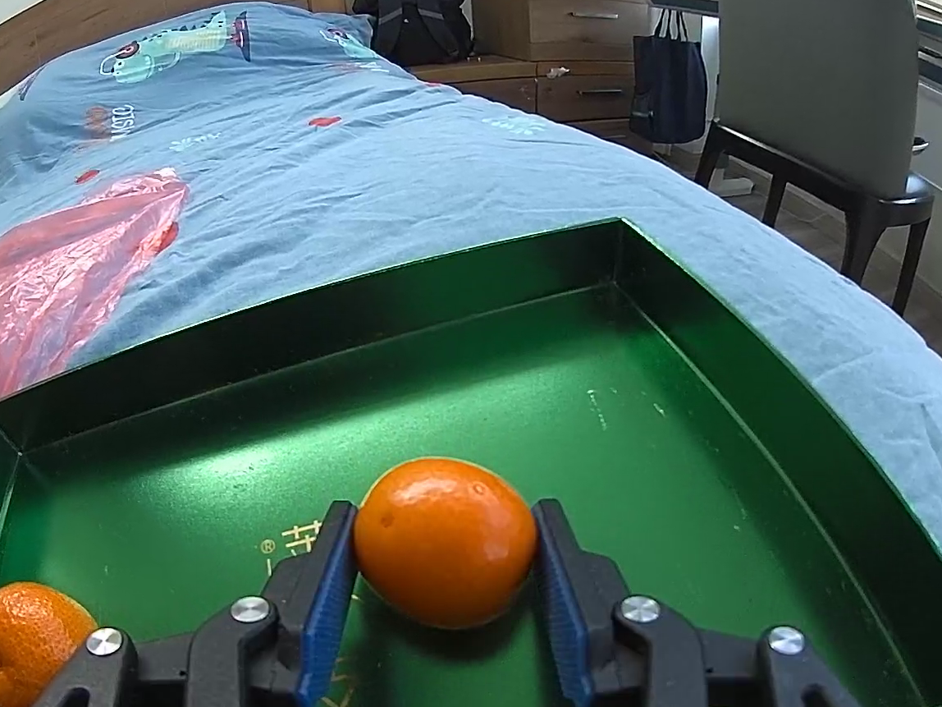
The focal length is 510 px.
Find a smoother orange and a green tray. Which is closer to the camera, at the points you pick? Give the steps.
Smoother orange: at (442, 534), depth ≈ 9.7 cm
Green tray: at (146, 482), depth ≈ 15.8 cm
Depths: 9.7 < 15.8
Closer to the camera: smoother orange
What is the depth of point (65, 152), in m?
0.70
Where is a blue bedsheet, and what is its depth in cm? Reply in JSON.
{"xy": [319, 162], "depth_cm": 39.0}
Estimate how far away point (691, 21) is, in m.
1.12
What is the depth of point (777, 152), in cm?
68.0
